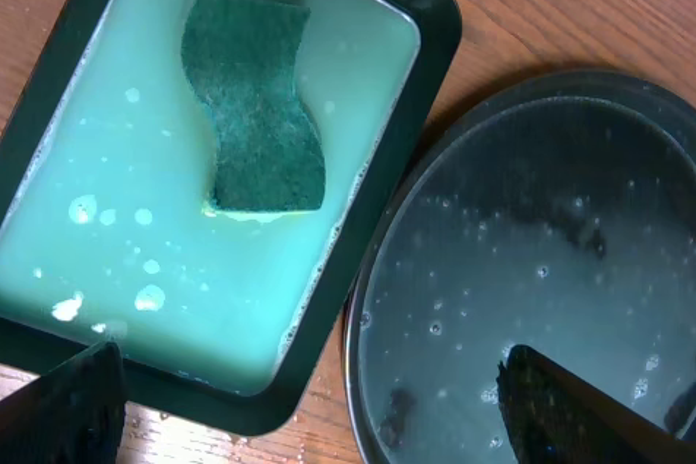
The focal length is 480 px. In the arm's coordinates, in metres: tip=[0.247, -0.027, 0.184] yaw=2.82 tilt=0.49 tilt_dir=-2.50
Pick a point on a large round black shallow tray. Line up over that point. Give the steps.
Large round black shallow tray: at (573, 274)
Spot straight below the gripper: (217, 239)
Offset right in the image: about 0.258 m
Offset up in the image: about -0.035 m
Image right, in the arm's axes = (cos(yaw), sin(yaw)) = (cos(2.82), sin(2.82)) = (-0.949, 0.316)
Image up, in the arm's axes = (-sin(yaw), cos(yaw)) = (-0.316, -0.949)
Move = offset right * image right + offset up * image up = 0.258 * (-0.949, 0.316) + (-0.035) * (-0.316, -0.949) = (-0.234, 0.115) m
Goal = tip + move = (0.247, -0.027) + (-0.234, 0.115) = (0.013, 0.088) m
Length of the move = sqrt((-0.234)^2 + 0.115^2) = 0.261 m
Lined up before the move (within 0.02 m)? 0.261 >= 0.02, so no
